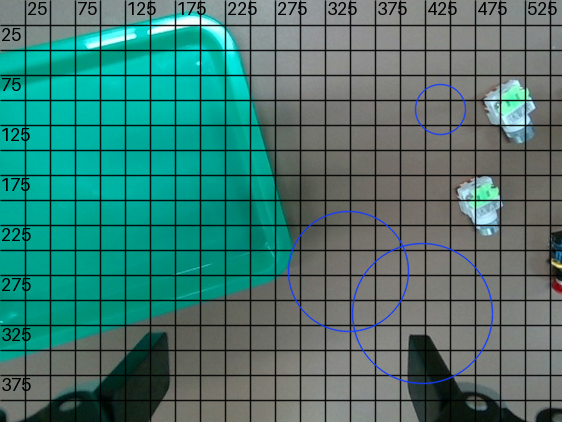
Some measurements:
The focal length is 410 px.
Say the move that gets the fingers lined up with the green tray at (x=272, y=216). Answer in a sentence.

Correction is 3.2cm left and 1.5cm up.

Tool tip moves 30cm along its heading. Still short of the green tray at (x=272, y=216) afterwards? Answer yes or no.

No.

